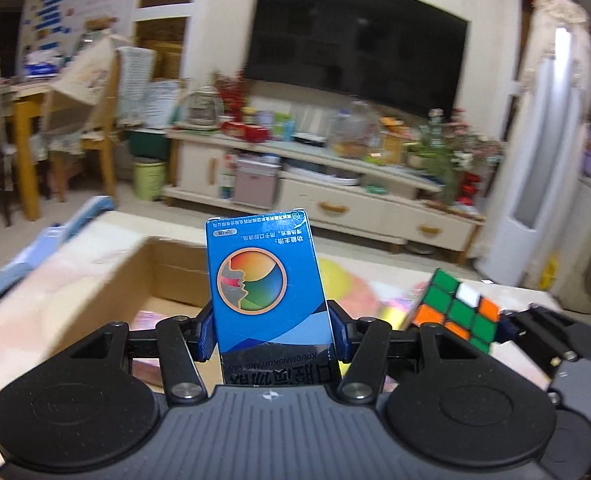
Input: i need the depth for the television @ (355, 53)
[cm] A rough figure will do. Use a full sentence.
Output: Looking through the camera, the television @ (355, 53) is about 124 centimeters away.
Input: From where this photo was taken, how far away is the open cardboard box @ (171, 269) in cm? A rough figure will do. Use a full sentence.
Output: Seen from the camera, the open cardboard box @ (171, 269) lies at a depth of 33 centimeters.
Input: How far back from the lens is the spot at (411, 401) in cm? A rough figure will do. Use a full sentence.
Output: In camera coordinates, the spot at (411, 401) has a depth of 6 centimeters.
Input: what is distance between the open cardboard box @ (171, 269) and the television @ (355, 53)
[cm] A rough figure will do. Use a full sentence.
Output: The vector from the open cardboard box @ (171, 269) to the television @ (355, 53) has a length of 140 centimeters.
Input: I'm checking: the upright blue box @ (267, 284) further than 5 centimeters from the camera?
Output: yes
Input: Calculate the distance from the spot at (170, 370) to the upright blue box @ (267, 284). [cm] A rough figure will do. Use a full sentence.
Output: The Euclidean distance from the spot at (170, 370) to the upright blue box @ (267, 284) measures 6 centimeters.
Input: The spot at (200, 223) is how far from the camera in cm? A rough figure will do. Use a full sentence.
Output: The camera sees the spot at (200, 223) at a depth of 137 centimeters.
